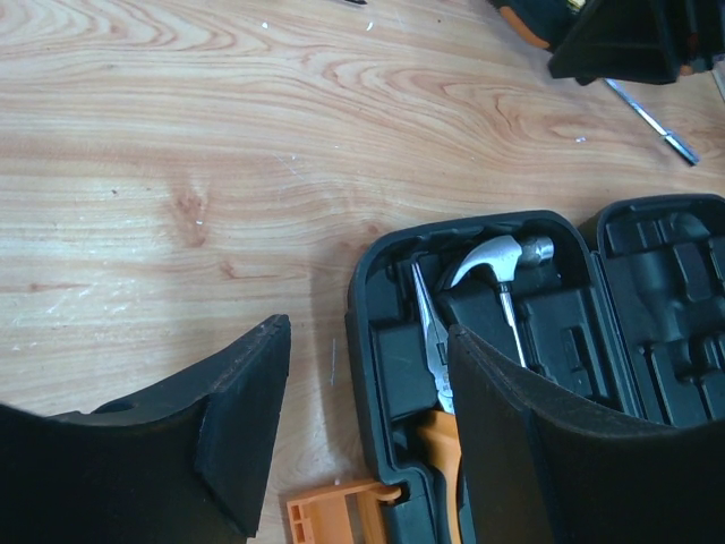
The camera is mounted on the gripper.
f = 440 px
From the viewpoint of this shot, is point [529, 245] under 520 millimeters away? yes
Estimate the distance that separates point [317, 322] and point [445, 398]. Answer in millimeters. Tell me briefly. Point [445, 398] lies at a distance from point [317, 322] of about 71 millimeters.
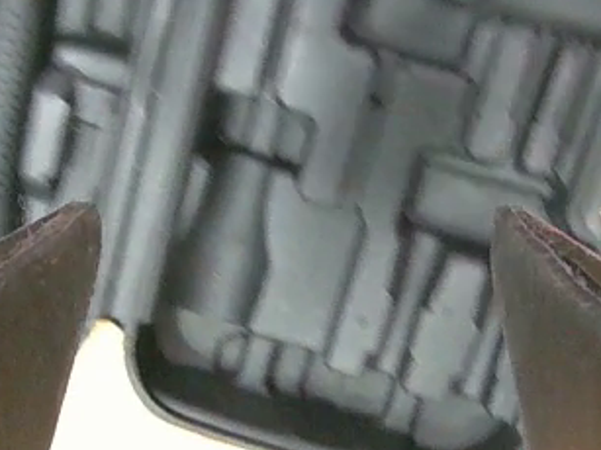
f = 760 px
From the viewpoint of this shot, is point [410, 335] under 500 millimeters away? yes
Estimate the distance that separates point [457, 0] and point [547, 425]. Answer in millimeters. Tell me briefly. Point [547, 425] lies at a distance from point [457, 0] of about 154 millimeters.
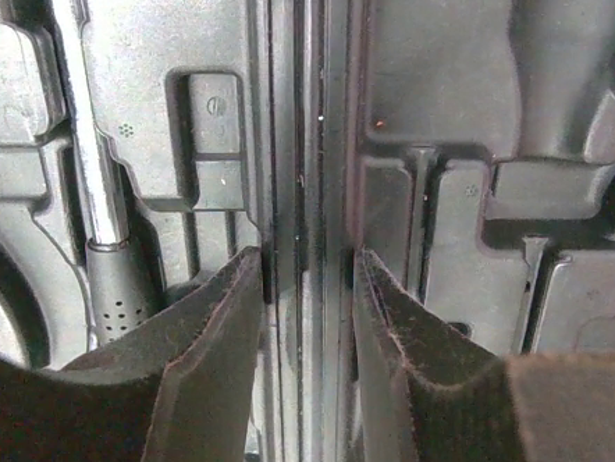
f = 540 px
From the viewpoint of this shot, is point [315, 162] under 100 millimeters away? no
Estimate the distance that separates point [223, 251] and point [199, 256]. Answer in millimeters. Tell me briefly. Point [199, 256] lies at a distance from point [223, 251] of about 8 millimeters.
